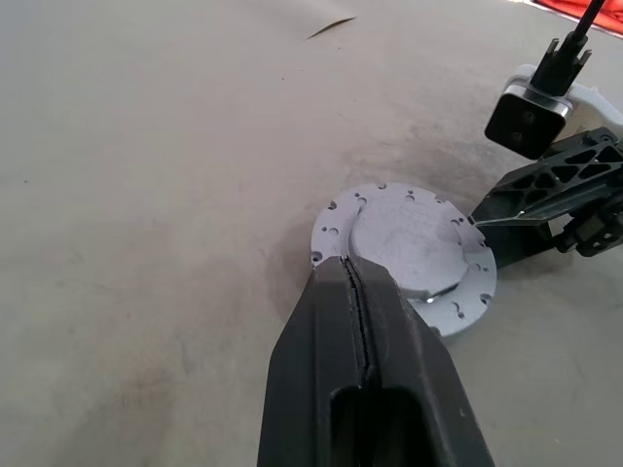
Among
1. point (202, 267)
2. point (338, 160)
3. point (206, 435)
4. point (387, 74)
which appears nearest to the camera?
point (206, 435)

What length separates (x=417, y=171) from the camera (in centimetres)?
30.8

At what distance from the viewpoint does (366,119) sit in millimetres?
344

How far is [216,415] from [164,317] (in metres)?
0.061

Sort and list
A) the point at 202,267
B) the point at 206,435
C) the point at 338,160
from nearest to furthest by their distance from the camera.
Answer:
the point at 206,435 → the point at 202,267 → the point at 338,160

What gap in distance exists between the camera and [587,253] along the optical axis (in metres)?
0.210

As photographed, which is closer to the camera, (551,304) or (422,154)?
(551,304)

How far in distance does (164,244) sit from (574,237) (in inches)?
9.48

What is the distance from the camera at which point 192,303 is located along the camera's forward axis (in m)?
0.216

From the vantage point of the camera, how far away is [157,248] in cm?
23.6

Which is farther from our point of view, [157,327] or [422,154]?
[422,154]

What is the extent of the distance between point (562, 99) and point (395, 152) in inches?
4.92

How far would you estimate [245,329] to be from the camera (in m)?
0.209

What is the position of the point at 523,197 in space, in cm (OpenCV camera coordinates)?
(10.4, -1.9, 18.7)

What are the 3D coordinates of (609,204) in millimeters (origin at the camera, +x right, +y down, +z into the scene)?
(149, -15, 189)

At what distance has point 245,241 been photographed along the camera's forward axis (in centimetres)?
24.6

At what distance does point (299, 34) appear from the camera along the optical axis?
0.425 m

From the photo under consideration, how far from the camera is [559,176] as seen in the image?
0.185 m

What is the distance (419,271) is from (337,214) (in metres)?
0.057

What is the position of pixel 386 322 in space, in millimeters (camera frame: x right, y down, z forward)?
(13, 15, 65)

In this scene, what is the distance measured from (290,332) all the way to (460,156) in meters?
0.301

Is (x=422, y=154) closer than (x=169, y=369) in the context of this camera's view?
No

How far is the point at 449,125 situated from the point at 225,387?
29.4cm
